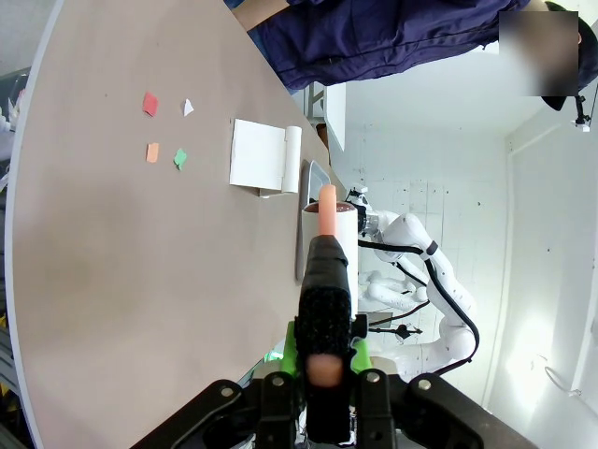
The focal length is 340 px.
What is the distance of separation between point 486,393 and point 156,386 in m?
4.51

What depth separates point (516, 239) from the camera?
10.896 ft

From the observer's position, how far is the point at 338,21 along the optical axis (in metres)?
0.66

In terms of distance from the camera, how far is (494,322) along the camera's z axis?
11.606ft

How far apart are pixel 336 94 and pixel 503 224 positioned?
10.107ft

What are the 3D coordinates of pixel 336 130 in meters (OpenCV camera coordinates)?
(0.182, -0.476, 1.582)

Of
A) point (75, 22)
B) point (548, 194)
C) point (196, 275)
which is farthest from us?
point (548, 194)

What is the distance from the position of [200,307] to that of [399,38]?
674mm

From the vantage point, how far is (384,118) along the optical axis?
3.85 m

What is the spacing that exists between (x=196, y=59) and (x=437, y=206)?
12.709 feet

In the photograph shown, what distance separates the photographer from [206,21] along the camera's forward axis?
0.38m

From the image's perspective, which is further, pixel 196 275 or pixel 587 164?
pixel 587 164

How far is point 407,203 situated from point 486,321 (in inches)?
68.92

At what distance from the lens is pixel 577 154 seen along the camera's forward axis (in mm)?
2018

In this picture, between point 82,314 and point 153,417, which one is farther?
point 153,417

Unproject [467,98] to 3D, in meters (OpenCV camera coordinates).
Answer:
(1.705, -1.321, 2.968)

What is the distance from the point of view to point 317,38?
0.70 meters

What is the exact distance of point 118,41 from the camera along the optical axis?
9.66 inches

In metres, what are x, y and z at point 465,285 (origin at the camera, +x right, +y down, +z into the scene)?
(1.987, 0.669, 3.680)

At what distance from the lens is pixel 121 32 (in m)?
0.24

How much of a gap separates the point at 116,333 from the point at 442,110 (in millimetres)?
3801

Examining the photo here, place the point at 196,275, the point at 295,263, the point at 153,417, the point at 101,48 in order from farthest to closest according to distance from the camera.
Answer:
the point at 295,263, the point at 196,275, the point at 153,417, the point at 101,48

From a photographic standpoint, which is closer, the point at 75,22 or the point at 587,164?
the point at 75,22
